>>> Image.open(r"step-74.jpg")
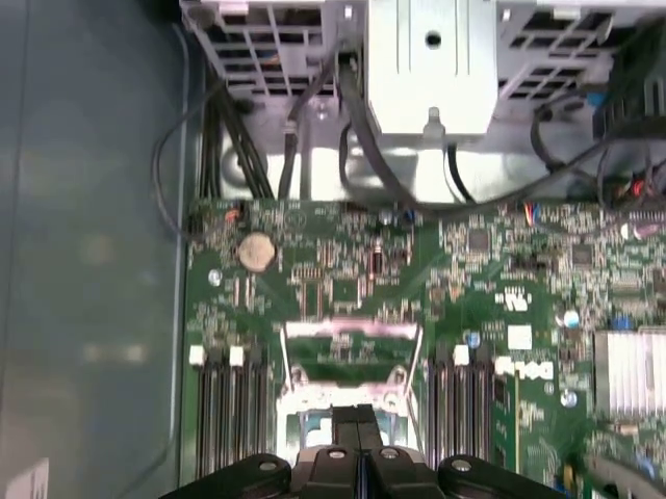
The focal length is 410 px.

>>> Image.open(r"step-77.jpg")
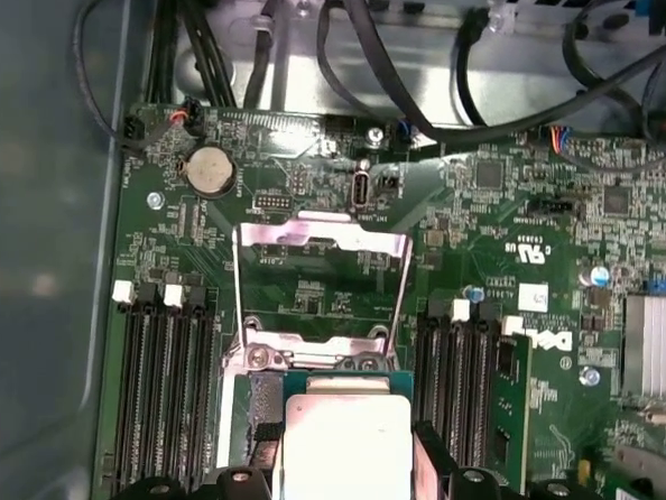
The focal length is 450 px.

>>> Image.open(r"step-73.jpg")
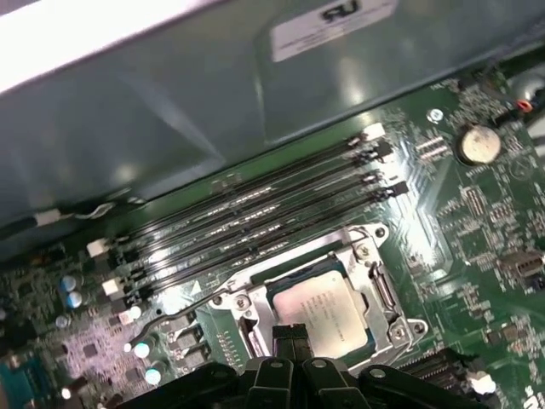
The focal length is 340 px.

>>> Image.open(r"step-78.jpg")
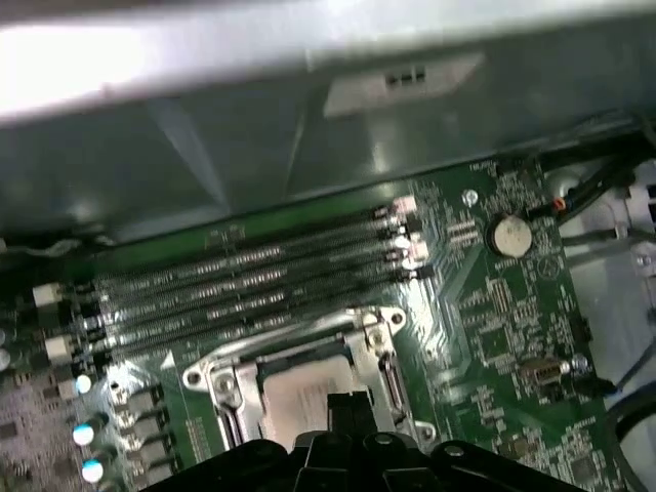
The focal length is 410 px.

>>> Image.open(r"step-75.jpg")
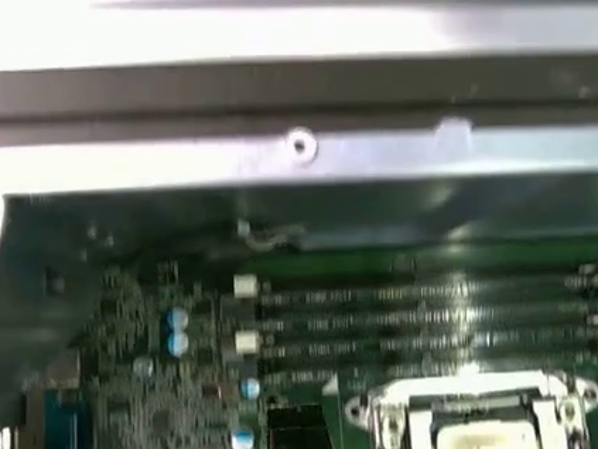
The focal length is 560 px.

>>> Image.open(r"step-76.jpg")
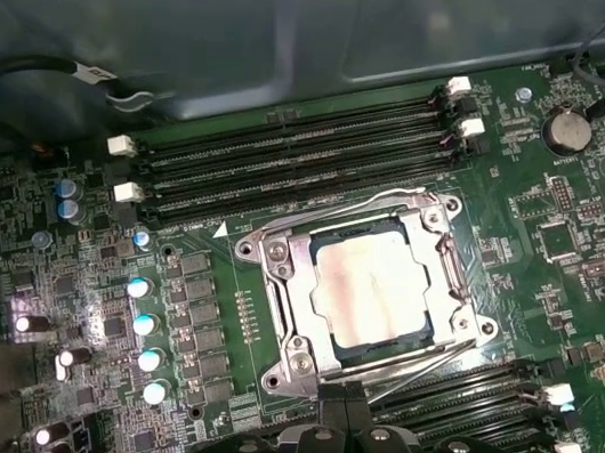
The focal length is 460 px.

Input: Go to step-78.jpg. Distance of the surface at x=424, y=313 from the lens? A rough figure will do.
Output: The surface at x=424, y=313 sits about 19 centimetres away.
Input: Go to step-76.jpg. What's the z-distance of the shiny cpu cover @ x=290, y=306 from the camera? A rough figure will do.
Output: 19 centimetres, roughly.
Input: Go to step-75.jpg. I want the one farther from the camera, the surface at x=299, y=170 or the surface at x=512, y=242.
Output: The surface at x=512, y=242 is the farther one.
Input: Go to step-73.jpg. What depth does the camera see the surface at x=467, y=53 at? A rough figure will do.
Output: I'd say 16 centimetres.
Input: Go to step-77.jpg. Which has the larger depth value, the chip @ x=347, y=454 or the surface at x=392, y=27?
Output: The surface at x=392, y=27 is farther.
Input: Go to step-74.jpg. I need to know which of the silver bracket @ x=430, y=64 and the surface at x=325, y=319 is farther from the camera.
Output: Looks like the surface at x=325, y=319.
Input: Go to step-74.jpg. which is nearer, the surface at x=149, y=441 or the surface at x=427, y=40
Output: The surface at x=427, y=40 sits closer.
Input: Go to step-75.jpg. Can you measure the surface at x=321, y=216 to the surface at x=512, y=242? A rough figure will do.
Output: Best guess: 9 centimetres.
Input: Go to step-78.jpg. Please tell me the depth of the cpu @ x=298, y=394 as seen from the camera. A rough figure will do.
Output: The cpu @ x=298, y=394 sits about 17 centimetres away.
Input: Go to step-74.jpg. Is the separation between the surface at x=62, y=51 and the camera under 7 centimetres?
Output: no
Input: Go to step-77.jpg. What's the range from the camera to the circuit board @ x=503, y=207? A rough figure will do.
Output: Around 20 centimetres.
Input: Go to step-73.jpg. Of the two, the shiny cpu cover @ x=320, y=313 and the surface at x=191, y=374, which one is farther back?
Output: The shiny cpu cover @ x=320, y=313 is deeper.
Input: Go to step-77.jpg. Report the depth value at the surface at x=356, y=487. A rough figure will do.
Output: Its depth is about 15 centimetres.
